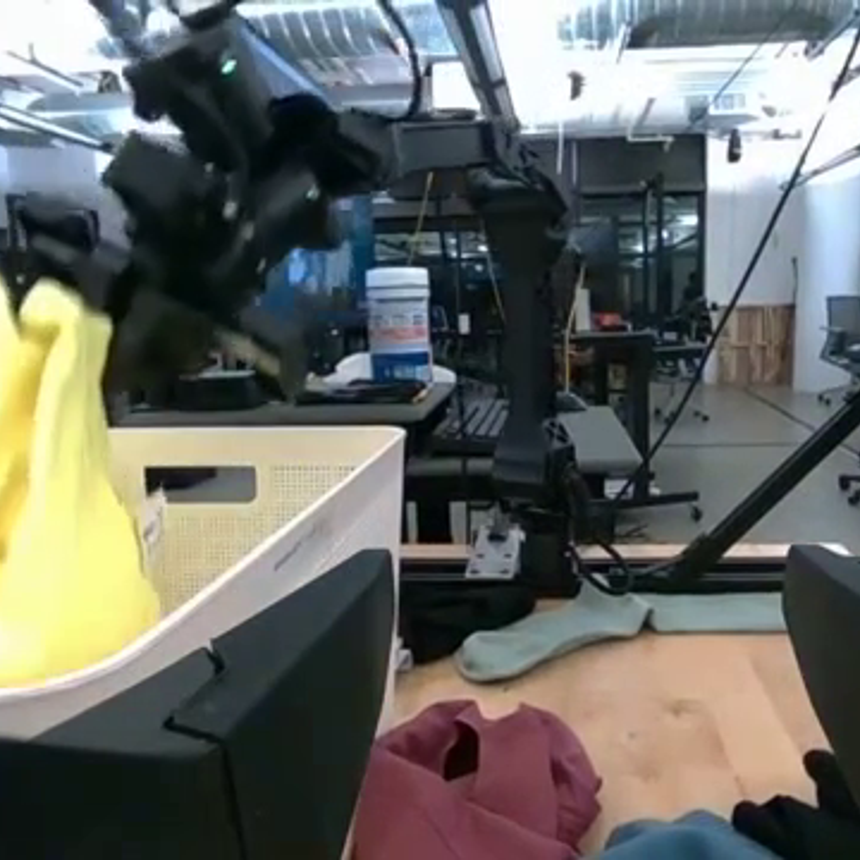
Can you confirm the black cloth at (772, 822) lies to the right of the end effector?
yep
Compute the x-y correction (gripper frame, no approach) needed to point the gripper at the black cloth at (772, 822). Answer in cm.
right by 12.3cm, down by 26.5cm
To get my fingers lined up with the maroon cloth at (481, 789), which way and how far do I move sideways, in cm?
left by 2.7cm
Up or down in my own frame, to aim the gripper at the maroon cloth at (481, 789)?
down
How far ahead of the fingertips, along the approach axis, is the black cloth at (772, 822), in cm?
20.7cm
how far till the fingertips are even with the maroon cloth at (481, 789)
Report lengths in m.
0.226m
